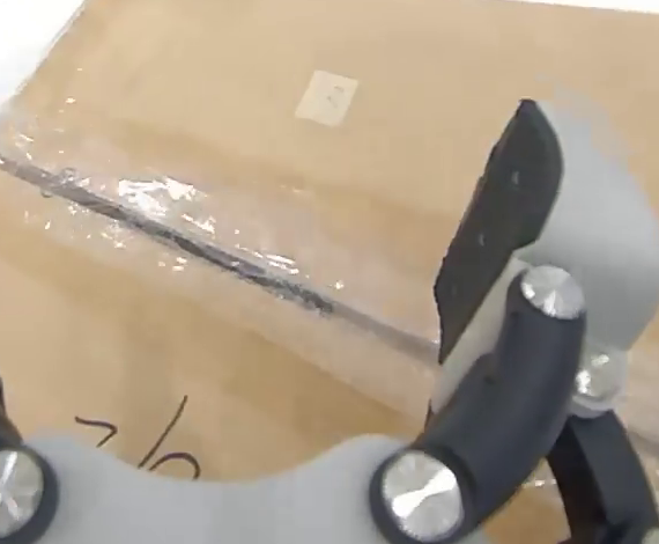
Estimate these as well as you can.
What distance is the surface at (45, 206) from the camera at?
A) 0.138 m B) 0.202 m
B) 0.202 m
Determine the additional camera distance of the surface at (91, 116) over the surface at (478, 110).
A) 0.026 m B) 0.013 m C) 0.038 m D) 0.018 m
C) 0.038 m
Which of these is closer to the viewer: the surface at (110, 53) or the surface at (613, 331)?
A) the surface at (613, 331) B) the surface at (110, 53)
A) the surface at (613, 331)
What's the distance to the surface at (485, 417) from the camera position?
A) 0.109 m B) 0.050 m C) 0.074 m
C) 0.074 m
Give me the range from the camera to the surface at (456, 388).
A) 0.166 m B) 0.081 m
B) 0.081 m
